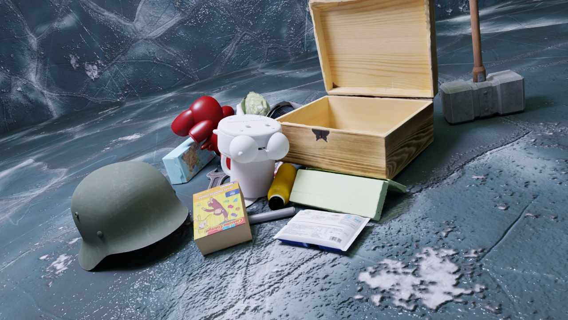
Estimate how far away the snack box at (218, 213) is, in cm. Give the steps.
Opposite edges: (209, 188), (228, 247)
True size ~ 11.0 cm
Apparent size = sqrt((228 - 209)**2 + (247 - 188)**2) = 62 px
Focal length ~ 410 px
Depth = focal length * true size / apparent size = 410 * 11.0 / 62 = 72.7 cm
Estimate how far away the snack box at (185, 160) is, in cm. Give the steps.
Opposite edges: (170, 183), (208, 150)
True size ~ 13.4 cm
Apparent size = sqrt((208 - 170)**2 + (183 - 150)**2) = 50 px
Depth = focal length * true size / apparent size = 410 * 13.4 / 50 = 109.9 cm
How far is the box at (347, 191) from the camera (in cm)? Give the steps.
Opposite edges: (298, 169), (405, 192)
True size ~ 19.7 cm
Apparent size = sqrt((405 - 298)**2 + (192 - 169)**2) = 109 px
Depth = focal length * true size / apparent size = 410 * 19.7 / 109 = 74.1 cm
